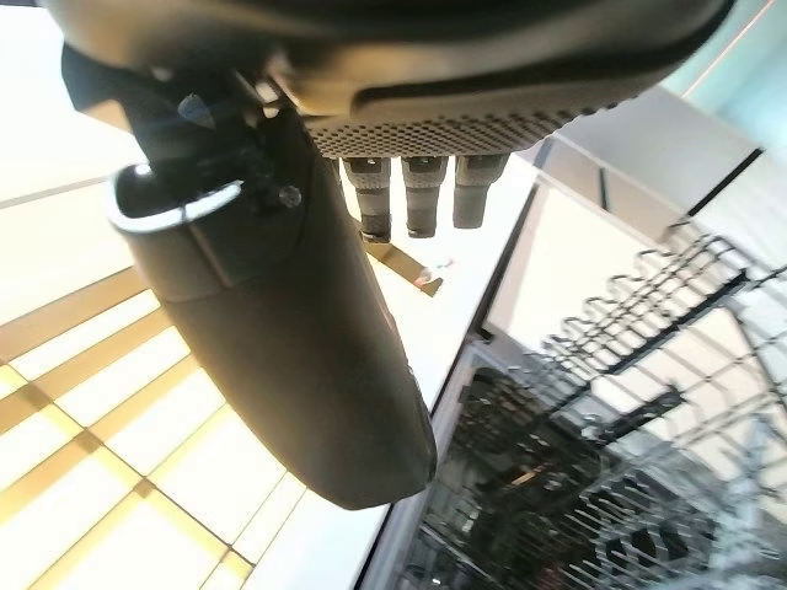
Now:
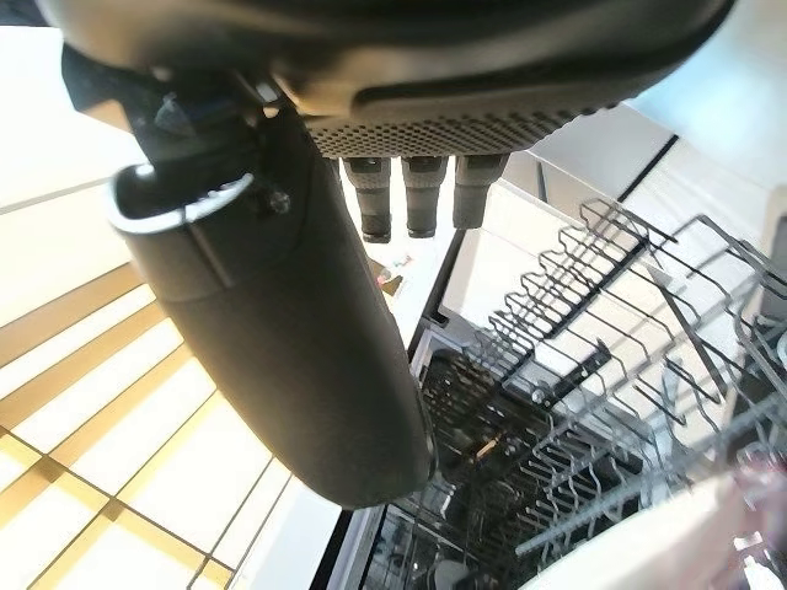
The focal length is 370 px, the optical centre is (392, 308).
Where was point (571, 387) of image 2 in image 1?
[632, 427]
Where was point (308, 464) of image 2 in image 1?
on the gripper
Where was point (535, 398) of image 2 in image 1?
[588, 434]
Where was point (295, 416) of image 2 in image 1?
on the gripper
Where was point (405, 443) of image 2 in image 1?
on the gripper
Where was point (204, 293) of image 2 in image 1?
on the gripper
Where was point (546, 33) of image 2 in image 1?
on the gripper
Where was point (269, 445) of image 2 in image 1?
on the gripper
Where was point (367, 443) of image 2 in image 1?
on the gripper
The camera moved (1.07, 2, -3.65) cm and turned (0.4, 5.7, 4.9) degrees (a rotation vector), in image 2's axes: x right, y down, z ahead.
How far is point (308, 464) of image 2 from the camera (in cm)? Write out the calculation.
Same point in image 1: it moves with the camera, so can't triangulate
Depth: about 7.6 cm
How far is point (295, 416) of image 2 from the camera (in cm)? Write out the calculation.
Same point in image 1: it moves with the camera, so can't triangulate
Depth: about 6.9 cm
